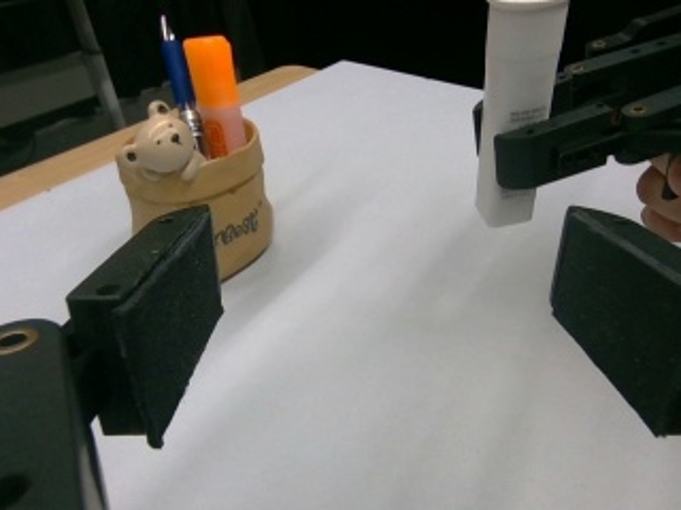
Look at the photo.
Q1. So is point (79, 151) further from the camera than 220 mm, would you say? Yes or no?
A1. Yes

Q2. Depth reading at the holder @ (222, 200)?
A2. Approximately 251 mm

Q3. What depth would a depth sensor at the camera report for point (588, 364)?
A3. Approximately 226 mm

Q4. I want to know how far point (224, 45) is from the camera.
A4. Approximately 252 mm

Q5. How far does the tube @ (518, 117) lie from the point of view of this shot?
A5. Approximately 161 mm

Q6. How far off is the tube @ (518, 117) from the blue pen @ (177, 69)?
A6. Approximately 203 mm

Q7. How far is it from the holder @ (222, 200) over to point (403, 96)?
A7. Approximately 332 mm

